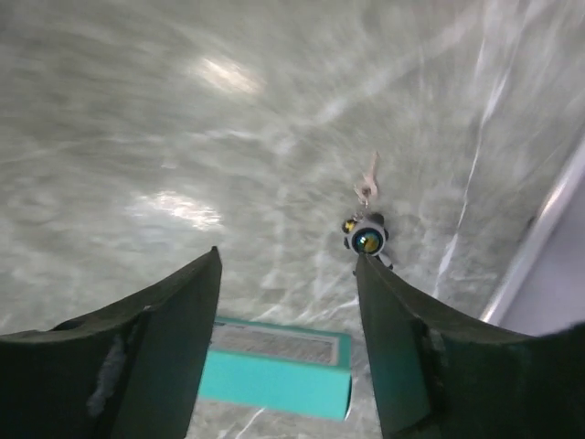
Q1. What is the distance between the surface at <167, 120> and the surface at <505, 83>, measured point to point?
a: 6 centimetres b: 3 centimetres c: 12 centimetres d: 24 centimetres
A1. d

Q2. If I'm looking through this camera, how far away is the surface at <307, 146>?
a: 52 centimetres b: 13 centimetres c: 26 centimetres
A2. c

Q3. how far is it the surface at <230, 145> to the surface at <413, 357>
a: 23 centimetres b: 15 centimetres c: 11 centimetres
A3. a

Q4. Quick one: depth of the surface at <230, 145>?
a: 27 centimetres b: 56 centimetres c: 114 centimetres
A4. a

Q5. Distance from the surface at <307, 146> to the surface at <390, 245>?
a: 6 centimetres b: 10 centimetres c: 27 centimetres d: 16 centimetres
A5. b

